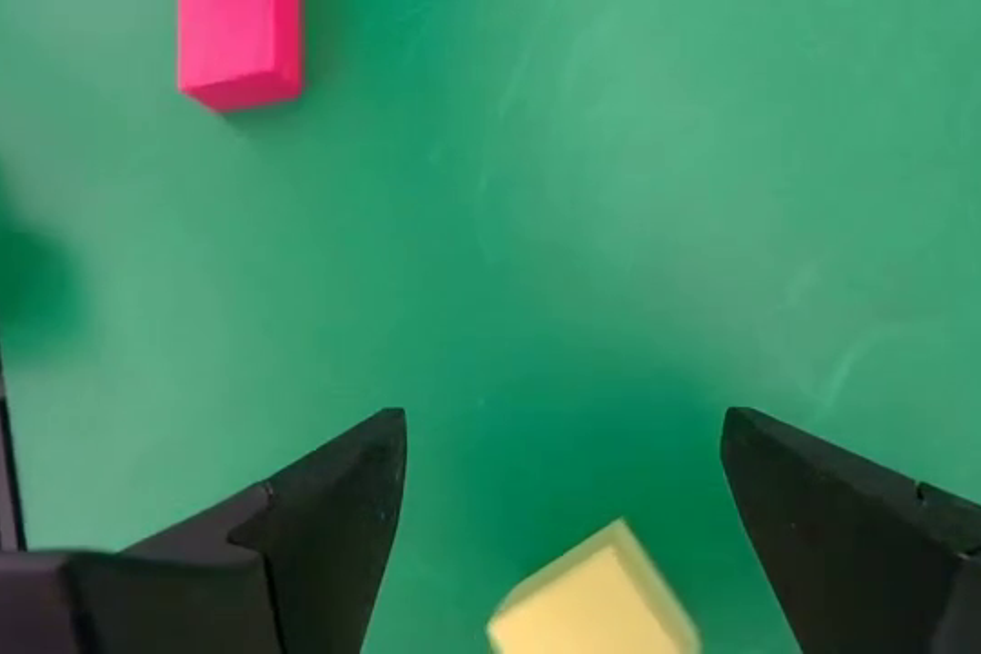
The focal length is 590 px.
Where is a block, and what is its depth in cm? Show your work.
Position in the image: (240, 35)
Endpoints: (178, 56), (300, 56)
Span in the image = 300 - 178 = 122 px
True span: about 3.2 cm
Depth = focal length * true span / span in the image = 590 * 3.2 / 122 = 15.5 cm
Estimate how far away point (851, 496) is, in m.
0.072
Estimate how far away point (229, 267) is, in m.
0.165
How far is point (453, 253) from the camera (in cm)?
14.9
